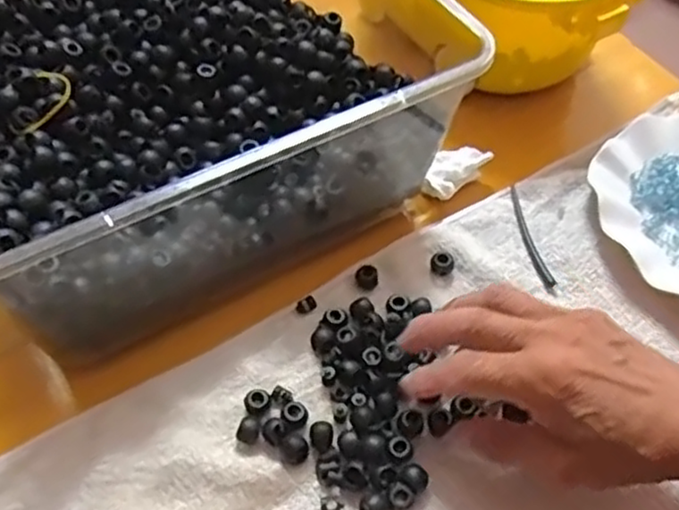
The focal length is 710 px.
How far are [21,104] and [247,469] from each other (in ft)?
0.837

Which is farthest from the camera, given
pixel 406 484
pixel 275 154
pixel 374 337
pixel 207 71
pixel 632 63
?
pixel 632 63

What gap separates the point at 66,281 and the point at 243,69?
201 mm

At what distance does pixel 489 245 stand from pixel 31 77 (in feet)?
1.018

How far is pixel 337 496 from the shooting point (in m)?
0.378

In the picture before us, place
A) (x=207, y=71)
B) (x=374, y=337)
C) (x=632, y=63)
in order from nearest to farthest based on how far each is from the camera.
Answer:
(x=374, y=337) < (x=207, y=71) < (x=632, y=63)

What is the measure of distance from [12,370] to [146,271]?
4.81 inches

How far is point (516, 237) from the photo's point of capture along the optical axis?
0.485m

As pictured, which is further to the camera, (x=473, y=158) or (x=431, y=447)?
(x=473, y=158)

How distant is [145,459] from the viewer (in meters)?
0.387

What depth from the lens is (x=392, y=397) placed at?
0.403 meters

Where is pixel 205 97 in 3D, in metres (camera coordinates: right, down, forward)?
(-0.088, -0.103, 0.469)

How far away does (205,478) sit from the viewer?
381 millimetres

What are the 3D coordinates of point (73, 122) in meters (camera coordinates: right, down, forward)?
(-0.159, -0.079, 0.433)

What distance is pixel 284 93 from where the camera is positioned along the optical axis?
480 millimetres

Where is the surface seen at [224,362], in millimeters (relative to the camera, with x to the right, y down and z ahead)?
(-69, 64, 424)

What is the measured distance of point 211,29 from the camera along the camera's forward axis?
19.16 inches

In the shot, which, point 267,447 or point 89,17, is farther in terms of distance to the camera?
point 89,17

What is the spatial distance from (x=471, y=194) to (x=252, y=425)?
23.7cm

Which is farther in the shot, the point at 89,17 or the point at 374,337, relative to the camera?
the point at 89,17

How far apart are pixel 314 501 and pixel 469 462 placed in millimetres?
88

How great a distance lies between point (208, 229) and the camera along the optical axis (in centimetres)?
41.1

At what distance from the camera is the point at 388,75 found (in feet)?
1.508
